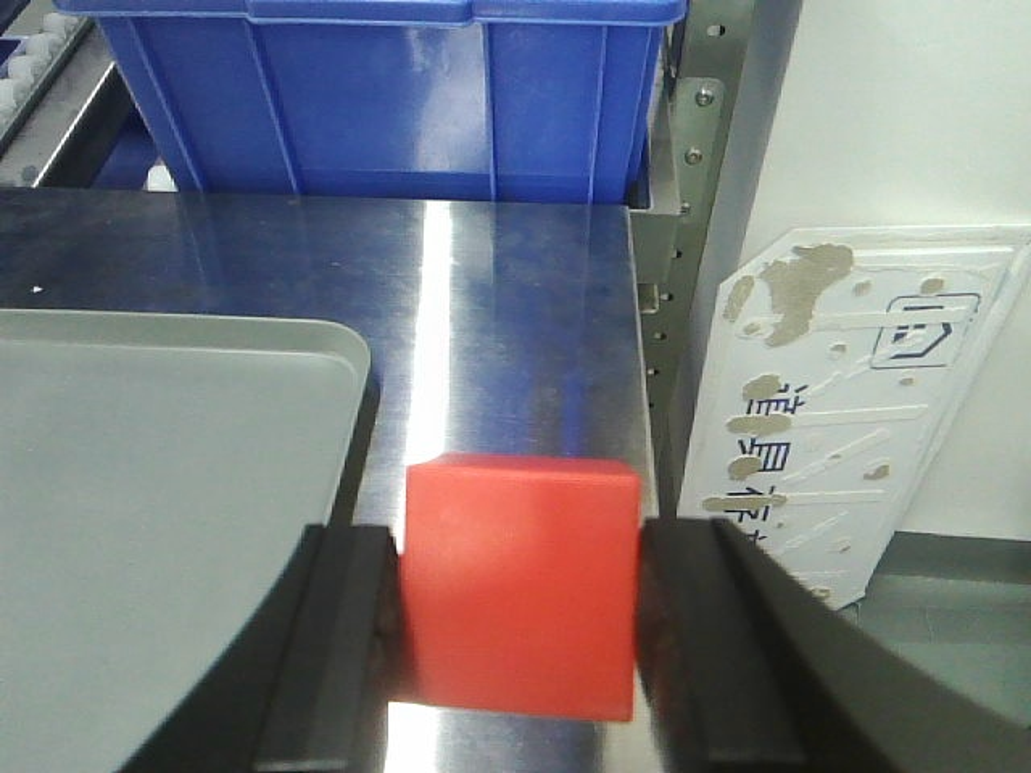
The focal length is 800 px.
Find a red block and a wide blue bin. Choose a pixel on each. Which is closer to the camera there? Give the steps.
Red block: pixel (521, 543), depth ≈ 10.8 cm
Wide blue bin: pixel (503, 100), depth ≈ 50.2 cm
Comparison: 10.8 < 50.2
Closer to the camera: red block
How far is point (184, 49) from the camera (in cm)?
47.9
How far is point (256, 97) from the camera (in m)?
0.503
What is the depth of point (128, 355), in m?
0.418
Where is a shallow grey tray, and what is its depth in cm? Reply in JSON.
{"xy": [173, 446], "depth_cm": 37.1}
